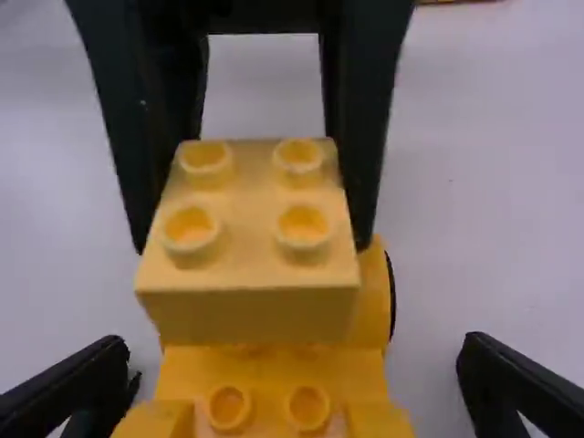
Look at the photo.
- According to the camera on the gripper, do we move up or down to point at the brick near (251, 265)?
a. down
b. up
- b
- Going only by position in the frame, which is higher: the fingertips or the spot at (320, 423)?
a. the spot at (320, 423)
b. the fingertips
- b
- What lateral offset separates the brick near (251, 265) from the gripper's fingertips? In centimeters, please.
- 0.7 cm left
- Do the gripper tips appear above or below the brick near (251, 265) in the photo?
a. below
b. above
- a
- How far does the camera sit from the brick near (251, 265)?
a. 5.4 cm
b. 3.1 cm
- a
